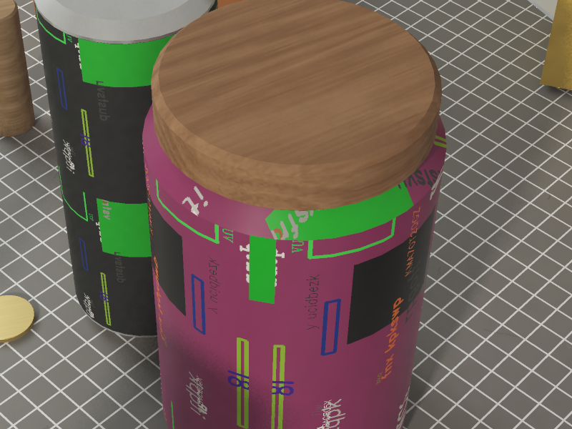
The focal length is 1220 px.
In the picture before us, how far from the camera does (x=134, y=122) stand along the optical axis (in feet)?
1.16

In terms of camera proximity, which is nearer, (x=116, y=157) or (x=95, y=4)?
(x=95, y=4)

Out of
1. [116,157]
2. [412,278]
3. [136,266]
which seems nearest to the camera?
[412,278]

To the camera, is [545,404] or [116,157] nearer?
[116,157]

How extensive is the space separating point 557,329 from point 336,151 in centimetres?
17.7

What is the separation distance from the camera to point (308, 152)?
0.29 m

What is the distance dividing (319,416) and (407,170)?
8.5 cm

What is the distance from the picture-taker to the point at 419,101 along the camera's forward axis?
304 mm

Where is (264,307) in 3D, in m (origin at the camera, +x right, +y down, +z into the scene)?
(-0.006, 0.024, 0.314)

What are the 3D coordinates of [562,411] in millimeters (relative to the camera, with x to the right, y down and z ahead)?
(93, 66, 409)

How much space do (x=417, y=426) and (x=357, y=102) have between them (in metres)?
0.14

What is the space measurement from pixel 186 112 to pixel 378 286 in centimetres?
6.8

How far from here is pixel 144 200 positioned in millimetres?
377

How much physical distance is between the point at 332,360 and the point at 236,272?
42 millimetres

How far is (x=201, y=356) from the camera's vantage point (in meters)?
0.34

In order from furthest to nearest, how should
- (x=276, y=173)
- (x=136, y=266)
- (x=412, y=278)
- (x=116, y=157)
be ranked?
(x=136, y=266)
(x=116, y=157)
(x=412, y=278)
(x=276, y=173)

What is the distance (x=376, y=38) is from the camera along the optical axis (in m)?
0.32

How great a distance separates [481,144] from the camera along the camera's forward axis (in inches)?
19.96

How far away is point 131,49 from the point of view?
337mm

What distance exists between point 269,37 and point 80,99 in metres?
0.07

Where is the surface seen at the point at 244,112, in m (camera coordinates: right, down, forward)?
(-0.010, -0.025, 0.299)

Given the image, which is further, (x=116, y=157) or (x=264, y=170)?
(x=116, y=157)

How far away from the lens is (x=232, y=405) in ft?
1.14
